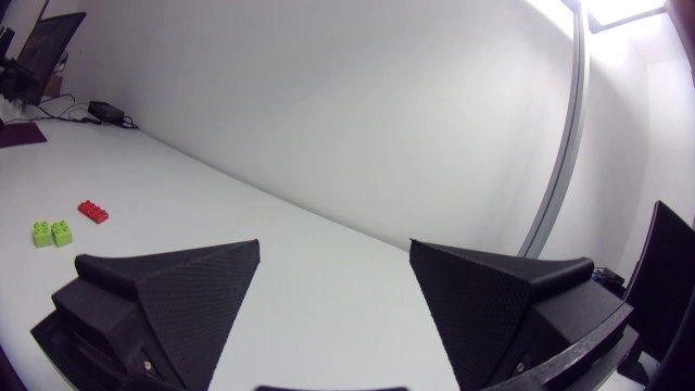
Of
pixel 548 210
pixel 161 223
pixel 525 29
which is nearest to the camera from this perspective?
pixel 161 223

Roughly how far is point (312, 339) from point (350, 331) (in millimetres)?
67

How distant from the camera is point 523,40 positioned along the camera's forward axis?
0.620 meters

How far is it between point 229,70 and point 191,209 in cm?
54.1

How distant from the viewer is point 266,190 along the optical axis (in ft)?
2.686

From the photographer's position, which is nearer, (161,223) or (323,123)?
(161,223)

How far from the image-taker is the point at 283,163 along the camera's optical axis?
795 millimetres

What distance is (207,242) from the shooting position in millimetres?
391

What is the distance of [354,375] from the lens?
23.7 centimetres

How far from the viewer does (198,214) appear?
46.7 centimetres

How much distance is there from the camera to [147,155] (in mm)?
624

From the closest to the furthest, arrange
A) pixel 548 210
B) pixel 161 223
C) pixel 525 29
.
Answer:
pixel 161 223 < pixel 548 210 < pixel 525 29

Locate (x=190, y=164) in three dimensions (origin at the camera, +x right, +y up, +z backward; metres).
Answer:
(-0.508, 0.063, -0.742)

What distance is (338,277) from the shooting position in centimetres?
46.6

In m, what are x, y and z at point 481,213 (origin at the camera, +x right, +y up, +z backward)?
(0.500, -0.106, -0.758)

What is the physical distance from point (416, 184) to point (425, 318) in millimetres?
446

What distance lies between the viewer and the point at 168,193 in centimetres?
48.2

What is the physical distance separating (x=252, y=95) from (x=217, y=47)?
26.3cm

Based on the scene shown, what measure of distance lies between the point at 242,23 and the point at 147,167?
0.598 meters

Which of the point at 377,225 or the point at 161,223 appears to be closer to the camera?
the point at 161,223

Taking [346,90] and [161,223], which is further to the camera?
[346,90]

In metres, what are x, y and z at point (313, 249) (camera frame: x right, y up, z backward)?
(-0.057, -0.151, -0.548)

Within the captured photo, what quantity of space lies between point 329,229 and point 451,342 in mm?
648
